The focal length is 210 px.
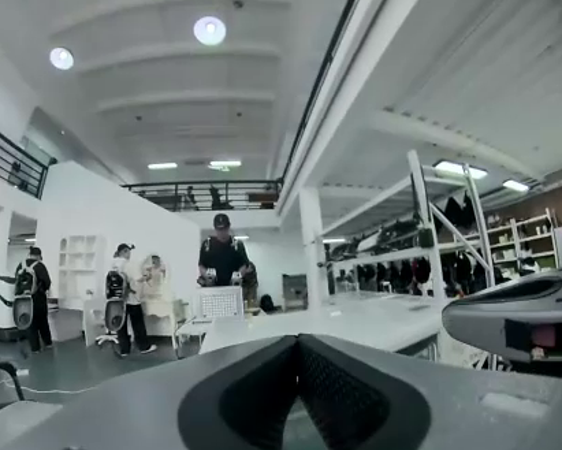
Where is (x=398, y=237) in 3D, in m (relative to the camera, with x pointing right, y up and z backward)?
(0.837, -0.086, -1.332)

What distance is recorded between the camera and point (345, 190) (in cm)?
368.9

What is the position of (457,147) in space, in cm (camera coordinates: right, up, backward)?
(220.6, 101.4, -199.6)

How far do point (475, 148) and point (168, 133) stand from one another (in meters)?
7.58

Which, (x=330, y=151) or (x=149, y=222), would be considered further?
(x=149, y=222)

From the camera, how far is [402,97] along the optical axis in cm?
163.3

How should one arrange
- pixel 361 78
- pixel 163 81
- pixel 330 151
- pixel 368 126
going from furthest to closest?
pixel 163 81 > pixel 330 151 > pixel 368 126 > pixel 361 78

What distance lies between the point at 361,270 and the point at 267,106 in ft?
17.01

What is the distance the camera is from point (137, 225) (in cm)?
328.6

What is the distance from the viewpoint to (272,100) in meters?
5.37

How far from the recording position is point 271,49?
156.36 inches

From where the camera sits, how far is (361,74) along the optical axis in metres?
1.27

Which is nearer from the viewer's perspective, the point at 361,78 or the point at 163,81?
the point at 361,78

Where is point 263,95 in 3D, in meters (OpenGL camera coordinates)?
(-0.534, 3.595, -5.193)

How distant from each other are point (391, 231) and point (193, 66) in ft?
18.31

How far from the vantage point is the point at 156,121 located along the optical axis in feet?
17.74

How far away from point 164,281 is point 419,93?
4.26m

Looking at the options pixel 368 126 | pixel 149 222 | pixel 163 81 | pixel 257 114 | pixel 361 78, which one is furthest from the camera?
pixel 257 114

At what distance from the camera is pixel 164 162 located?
23.239 feet

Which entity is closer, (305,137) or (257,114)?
(305,137)

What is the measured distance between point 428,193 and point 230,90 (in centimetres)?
557.6

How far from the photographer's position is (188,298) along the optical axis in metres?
3.23

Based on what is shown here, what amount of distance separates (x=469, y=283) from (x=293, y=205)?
317.4 cm
